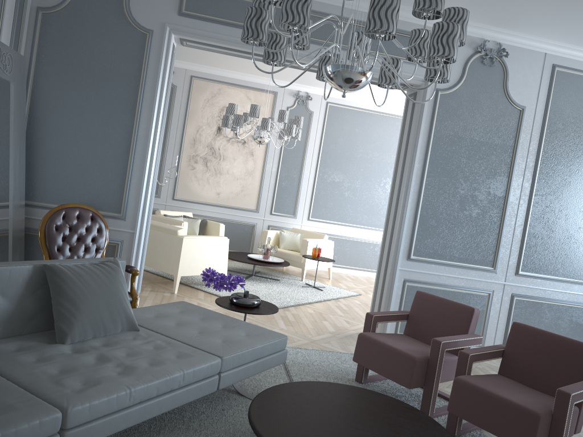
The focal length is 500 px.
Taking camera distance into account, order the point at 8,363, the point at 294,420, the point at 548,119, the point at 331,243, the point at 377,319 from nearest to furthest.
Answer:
the point at 8,363, the point at 294,420, the point at 377,319, the point at 548,119, the point at 331,243

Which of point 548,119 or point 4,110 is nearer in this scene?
point 4,110

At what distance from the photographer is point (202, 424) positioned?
2.38m

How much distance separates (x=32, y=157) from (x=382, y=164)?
5.37 m

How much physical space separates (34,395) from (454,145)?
356cm

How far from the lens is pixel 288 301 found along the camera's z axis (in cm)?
526

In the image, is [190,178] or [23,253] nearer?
[23,253]

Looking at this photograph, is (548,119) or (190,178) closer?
(548,119)

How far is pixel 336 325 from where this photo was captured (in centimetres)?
464

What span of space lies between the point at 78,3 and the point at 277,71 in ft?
7.35

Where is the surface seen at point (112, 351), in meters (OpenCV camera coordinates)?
(-0.76, 0.60, 2.14)

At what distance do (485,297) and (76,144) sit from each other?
3.55 meters

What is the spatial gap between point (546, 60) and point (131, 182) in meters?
3.58

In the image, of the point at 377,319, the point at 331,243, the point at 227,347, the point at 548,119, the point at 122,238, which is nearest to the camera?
the point at 227,347

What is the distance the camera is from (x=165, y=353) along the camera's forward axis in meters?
2.23

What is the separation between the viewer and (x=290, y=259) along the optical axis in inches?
264

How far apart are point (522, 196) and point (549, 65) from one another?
1133 millimetres

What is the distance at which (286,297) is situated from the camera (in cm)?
545

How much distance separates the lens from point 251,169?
7.59 m

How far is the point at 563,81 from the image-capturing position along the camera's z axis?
434 centimetres

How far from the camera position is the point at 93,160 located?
377 cm

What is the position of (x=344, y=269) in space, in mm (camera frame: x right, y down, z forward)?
(827, 938, 7925)

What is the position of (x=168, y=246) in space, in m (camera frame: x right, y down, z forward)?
(-1.22, 0.37, 5.00)
